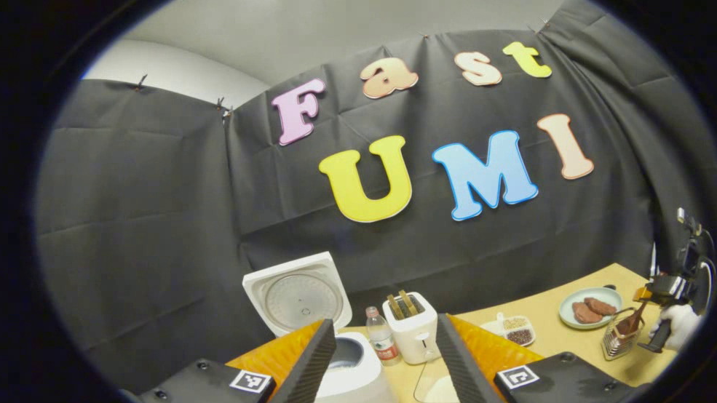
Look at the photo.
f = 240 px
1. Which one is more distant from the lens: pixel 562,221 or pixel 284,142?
That would be pixel 284,142.
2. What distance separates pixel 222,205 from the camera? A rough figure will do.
Maybe 102 centimeters.
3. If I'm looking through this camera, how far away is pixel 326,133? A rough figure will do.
Its depth is about 97 centimeters.
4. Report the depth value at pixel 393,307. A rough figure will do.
Around 61 centimeters.
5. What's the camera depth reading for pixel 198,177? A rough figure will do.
I'd estimate 94 centimeters.
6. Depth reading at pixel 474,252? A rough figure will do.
75 centimeters or so.
